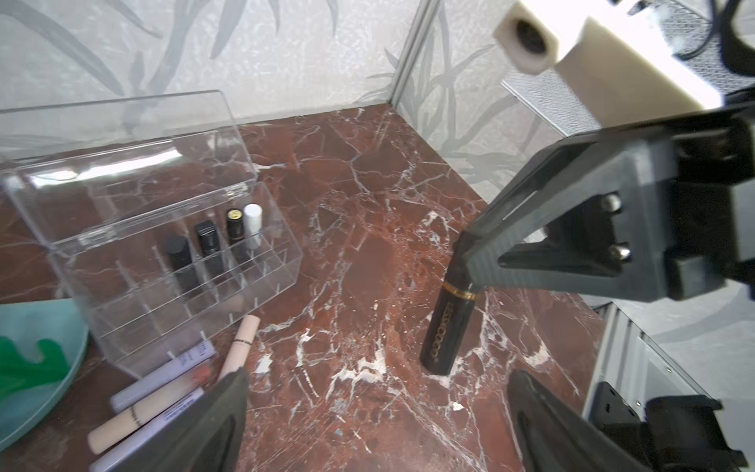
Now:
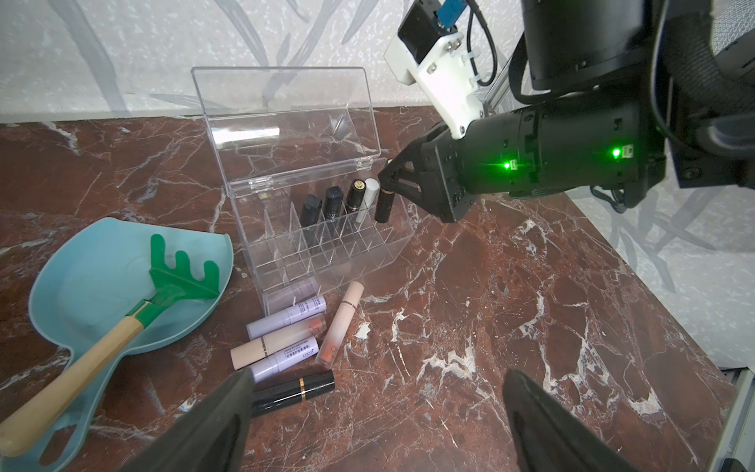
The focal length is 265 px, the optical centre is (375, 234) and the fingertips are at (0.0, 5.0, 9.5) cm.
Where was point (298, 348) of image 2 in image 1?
[181, 406]
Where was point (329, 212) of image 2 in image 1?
[205, 249]
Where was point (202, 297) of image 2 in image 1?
[48, 380]
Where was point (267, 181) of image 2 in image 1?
[107, 232]
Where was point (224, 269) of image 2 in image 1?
[72, 342]
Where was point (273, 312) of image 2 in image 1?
[145, 373]
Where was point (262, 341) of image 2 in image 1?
[132, 411]
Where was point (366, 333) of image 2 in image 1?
[268, 366]
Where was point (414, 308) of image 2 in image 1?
[320, 326]
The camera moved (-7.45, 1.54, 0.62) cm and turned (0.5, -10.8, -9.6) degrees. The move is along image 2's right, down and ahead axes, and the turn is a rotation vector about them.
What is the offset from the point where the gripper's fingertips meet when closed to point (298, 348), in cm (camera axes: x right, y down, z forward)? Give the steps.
Same point in image 1: (181, 406)
Lens distortion: small
Without the rotation = (181, 406) rotated by (-0.5, 10.8, 9.6) degrees = (226, 362)
Disparity in x = 226 − 298 = -72 px
Pixels from centre = 226 − 375 = -149 px
Depth = (focal length × move right − pixels from centre × move ahead) / disparity = (265 × (-7.45) − (-149) × 0.62) / (-72) = (-1974.25 − (-92.38)) / (-72) = -1881.87 / (-72) = 26.1 cm
Right of the camera ≈ -7.6 cm
Down from the camera ≈ 10.5 cm
Offset = (right, down, depth) − fingertips = (-7.6, 10.5, 26.1) − (0.0, 5.0, 9.5) = (-7.6, 5.5, 16.6) cm
Is that point where the fingertips would close? no
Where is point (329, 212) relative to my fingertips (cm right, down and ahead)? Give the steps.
Same point in image 1: (205, 249)
Lens distortion: small
Without the rotation = (205, 249) rotated by (-0.5, 10.8, 9.6) degrees = (268, 228)
Disparity in x = 268 − 329 = -61 px
Pixels from centre = 268 − 375 = -107 px
Depth = (focal length × move right − pixels from centre × move ahead) / disparity = (265 × (-7.45) − (-107) × 0.62) / (-61) = (-1974.25 − (-66.34)) / (-61) = -1907.91 / (-61) = 31.3 cm
Right of the camera ≈ -5.5 cm
Down from the camera ≈ -2.4 cm
Offset = (right, down, depth) − fingertips = (-5.5, -2.4, 31.3) − (0.0, 5.0, 9.5) = (-5.5, -7.4, 21.8) cm
Is that point where the fingertips would close? no
